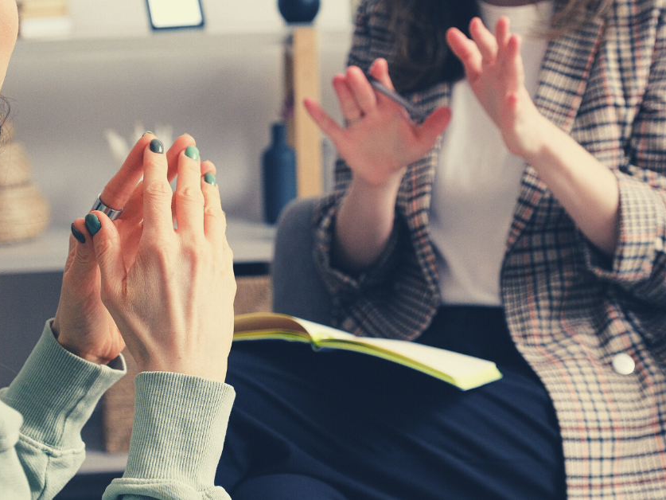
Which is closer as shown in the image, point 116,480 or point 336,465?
point 116,480

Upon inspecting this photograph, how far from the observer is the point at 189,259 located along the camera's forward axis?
49 centimetres

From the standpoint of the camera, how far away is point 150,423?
1.52 ft

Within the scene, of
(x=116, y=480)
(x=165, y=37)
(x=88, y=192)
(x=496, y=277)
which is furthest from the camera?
(x=88, y=192)

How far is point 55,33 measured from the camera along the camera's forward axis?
162cm

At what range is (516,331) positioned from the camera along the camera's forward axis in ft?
2.99

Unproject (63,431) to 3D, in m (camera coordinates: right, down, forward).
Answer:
(-0.23, 0.16, 0.58)

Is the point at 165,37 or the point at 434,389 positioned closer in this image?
the point at 434,389

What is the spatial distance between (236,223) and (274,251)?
699 millimetres

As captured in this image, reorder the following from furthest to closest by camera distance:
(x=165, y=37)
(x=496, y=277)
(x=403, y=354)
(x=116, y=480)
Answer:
(x=165, y=37) → (x=496, y=277) → (x=403, y=354) → (x=116, y=480)

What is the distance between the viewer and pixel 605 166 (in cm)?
92

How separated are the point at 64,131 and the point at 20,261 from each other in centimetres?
53

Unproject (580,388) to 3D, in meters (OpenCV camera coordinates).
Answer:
(0.28, 0.16, 0.81)

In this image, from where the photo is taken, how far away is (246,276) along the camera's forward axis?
1606mm

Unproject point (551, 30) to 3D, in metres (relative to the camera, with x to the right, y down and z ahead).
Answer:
(0.30, -0.31, 1.00)

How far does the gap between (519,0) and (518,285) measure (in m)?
0.45

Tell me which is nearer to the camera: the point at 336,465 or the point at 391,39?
the point at 336,465

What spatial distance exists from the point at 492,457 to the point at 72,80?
1.53 meters

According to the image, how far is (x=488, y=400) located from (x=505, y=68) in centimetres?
38

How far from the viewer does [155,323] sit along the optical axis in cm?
47

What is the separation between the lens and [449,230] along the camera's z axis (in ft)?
3.37

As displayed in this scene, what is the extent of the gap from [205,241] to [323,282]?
61 cm

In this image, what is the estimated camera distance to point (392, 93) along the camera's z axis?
0.92 m
